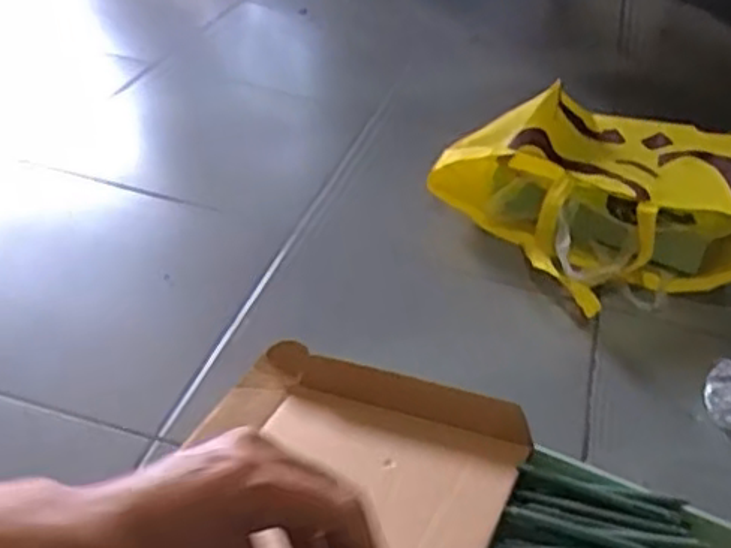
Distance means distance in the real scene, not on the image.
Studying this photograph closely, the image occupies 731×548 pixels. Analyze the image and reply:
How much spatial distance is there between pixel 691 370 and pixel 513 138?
398 millimetres

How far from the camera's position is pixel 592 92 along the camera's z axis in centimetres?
190.8

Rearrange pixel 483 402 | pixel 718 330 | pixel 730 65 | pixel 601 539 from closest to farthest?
pixel 601 539 → pixel 483 402 → pixel 718 330 → pixel 730 65

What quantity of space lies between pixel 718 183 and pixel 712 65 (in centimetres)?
86.0

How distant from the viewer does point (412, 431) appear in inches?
31.37

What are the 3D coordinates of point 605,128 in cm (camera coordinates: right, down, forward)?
(38.4, -23.3, 135.4)

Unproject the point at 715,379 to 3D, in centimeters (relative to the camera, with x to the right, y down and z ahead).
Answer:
(38.3, 11.5, 92.7)

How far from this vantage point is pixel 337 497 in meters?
0.34

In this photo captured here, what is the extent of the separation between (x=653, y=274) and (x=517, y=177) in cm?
22.1

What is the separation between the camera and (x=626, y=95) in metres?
1.92

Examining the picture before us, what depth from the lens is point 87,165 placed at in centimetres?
270.6

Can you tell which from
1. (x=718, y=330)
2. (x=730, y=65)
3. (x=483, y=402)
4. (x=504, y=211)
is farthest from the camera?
(x=730, y=65)

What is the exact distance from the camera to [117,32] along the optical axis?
2112 millimetres

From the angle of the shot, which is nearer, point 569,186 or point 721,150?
point 569,186

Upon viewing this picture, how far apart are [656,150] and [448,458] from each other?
0.71m

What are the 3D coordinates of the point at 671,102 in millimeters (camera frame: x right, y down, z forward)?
(679, -380, 1879)

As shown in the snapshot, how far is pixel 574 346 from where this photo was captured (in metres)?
0.98

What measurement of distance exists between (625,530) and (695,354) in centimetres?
40.2

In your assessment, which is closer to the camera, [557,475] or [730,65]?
[557,475]

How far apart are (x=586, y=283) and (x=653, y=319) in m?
0.11

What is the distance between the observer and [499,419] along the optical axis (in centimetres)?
79.0

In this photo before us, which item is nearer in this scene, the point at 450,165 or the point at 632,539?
the point at 632,539

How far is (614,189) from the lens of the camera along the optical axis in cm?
109.8
